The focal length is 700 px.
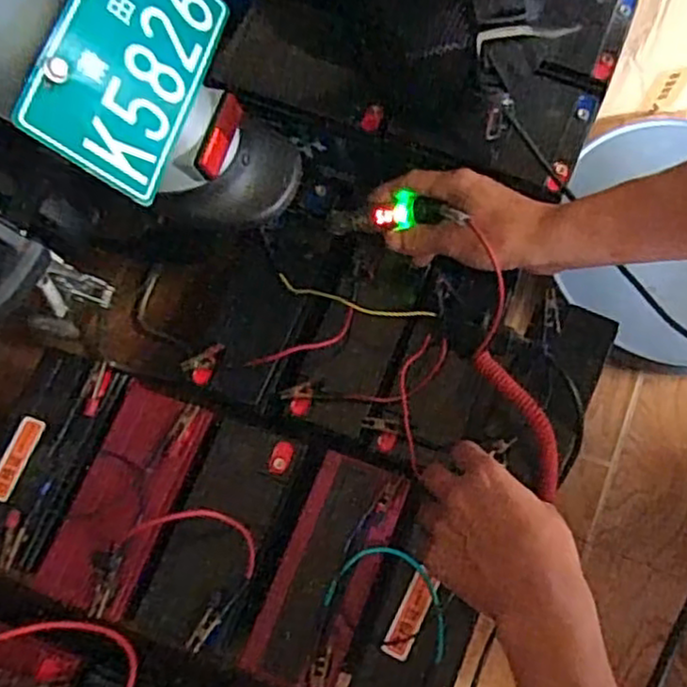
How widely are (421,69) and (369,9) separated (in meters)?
0.060

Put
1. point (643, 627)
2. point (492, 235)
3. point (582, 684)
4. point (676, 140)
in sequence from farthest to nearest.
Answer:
point (676, 140) > point (643, 627) > point (492, 235) > point (582, 684)

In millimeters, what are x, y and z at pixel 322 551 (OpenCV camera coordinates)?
(-15, 165, 555)

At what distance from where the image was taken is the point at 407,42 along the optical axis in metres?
0.525

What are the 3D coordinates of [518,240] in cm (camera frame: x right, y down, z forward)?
(12.2, -7.1, 47.9)

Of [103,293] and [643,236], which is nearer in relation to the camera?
[643,236]

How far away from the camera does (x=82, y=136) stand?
441 mm

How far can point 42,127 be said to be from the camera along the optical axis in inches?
16.81

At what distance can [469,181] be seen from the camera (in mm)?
519

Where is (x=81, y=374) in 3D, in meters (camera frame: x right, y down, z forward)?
(-0.223, 0.027, 0.633)

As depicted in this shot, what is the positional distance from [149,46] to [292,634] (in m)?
0.424

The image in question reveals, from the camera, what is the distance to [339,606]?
21.30 inches

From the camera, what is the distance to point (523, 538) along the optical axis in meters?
0.419

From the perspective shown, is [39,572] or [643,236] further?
[39,572]

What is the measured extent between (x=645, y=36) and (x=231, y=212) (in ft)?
1.520

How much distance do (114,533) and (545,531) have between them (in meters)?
0.345

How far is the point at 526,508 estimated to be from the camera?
0.435m

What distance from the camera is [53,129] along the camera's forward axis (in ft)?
1.413

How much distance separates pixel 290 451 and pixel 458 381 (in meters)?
0.155

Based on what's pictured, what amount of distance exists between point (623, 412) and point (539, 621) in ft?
1.323

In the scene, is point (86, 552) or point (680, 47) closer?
point (86, 552)

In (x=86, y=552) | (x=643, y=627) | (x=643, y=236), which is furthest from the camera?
(x=643, y=627)

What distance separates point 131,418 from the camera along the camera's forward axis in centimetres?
61.1
